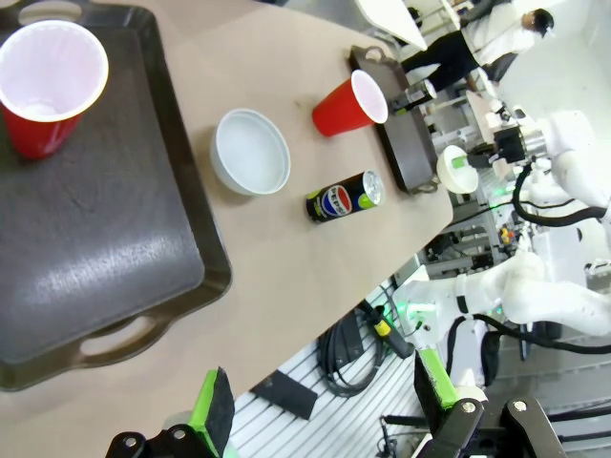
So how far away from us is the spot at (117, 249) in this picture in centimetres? 31.0
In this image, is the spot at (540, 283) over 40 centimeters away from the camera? Yep.
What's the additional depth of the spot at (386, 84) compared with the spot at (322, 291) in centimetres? 34.7
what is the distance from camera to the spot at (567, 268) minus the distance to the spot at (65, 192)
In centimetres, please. 161.4
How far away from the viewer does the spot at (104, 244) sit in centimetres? 30.1
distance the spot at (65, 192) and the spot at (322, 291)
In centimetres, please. 37.3
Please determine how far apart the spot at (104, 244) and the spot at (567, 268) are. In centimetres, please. 256.6
